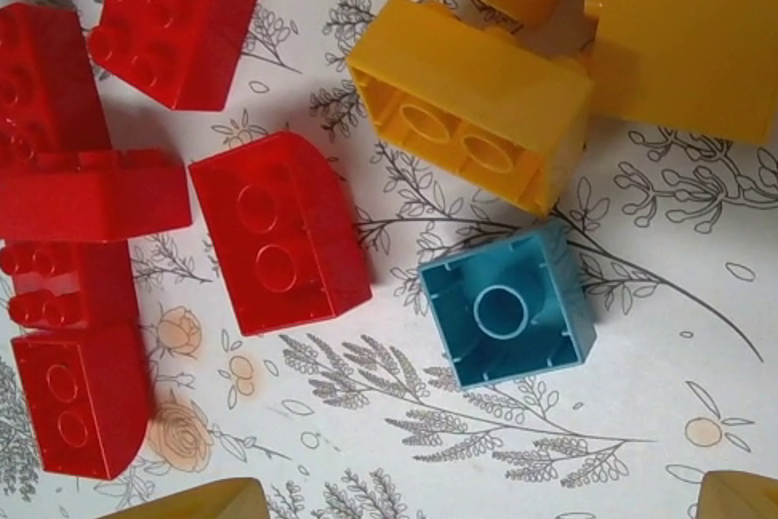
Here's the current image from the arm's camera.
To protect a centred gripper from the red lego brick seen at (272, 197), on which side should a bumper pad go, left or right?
Left
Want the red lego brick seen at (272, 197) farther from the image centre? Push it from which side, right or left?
Right
